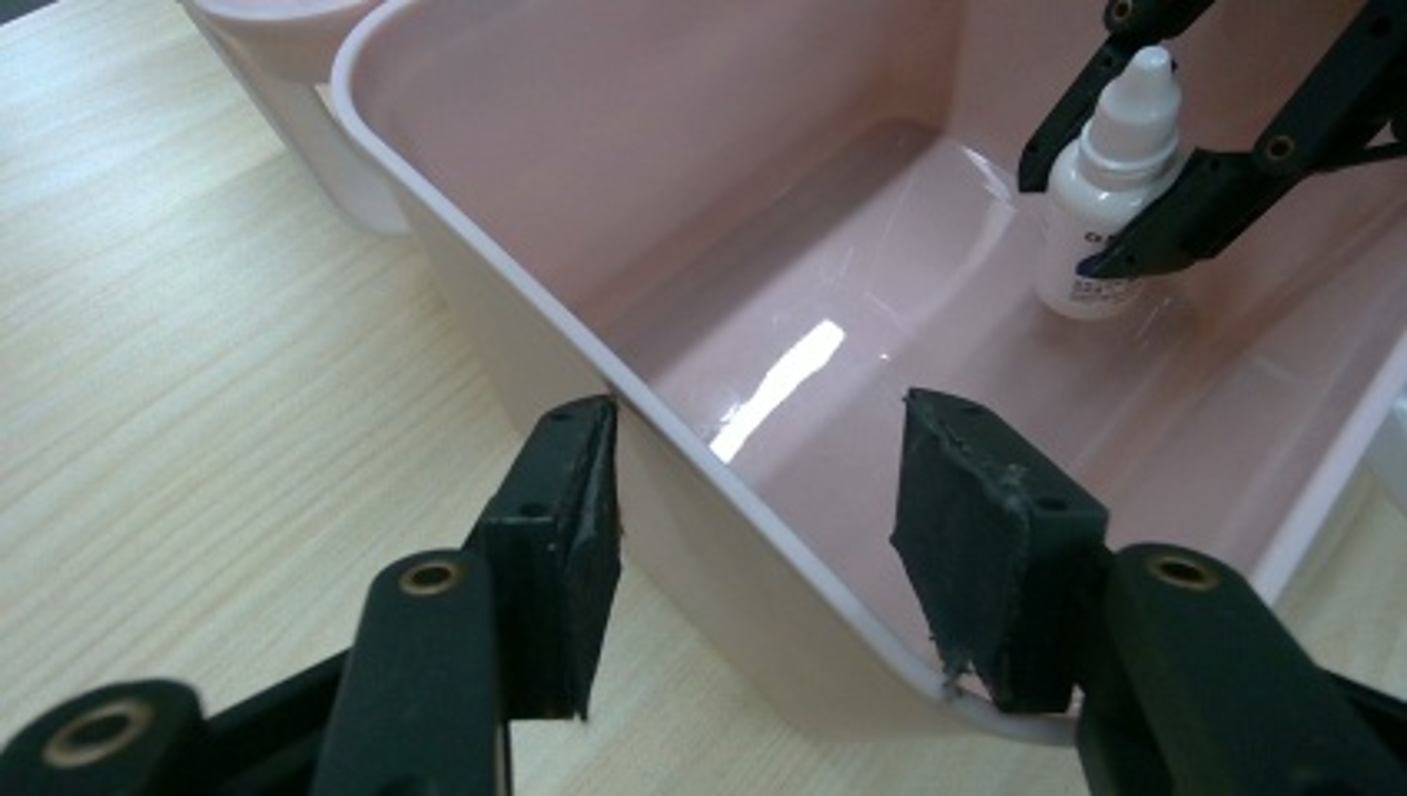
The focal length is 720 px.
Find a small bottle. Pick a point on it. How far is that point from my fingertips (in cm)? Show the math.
Where the fingertips would meet: at (769, 439), depth ≈ 11.2 cm
Small bottle: at (1116, 167), depth ≈ 16.5 cm
Forward = object depth - fingertip depth = 16.5 - 11.2 = 5.3 cm
Right of the fingertips ≈ 8.6 cm
Down from the fingertips ≈ -6.0 cm
Straight-line distance = √(forward² + right² + down²) = √(5.3² + 8.6² + (-6.0)²) = 11.7 cm
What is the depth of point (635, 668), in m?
0.194
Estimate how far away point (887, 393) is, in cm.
23.4
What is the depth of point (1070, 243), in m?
0.188
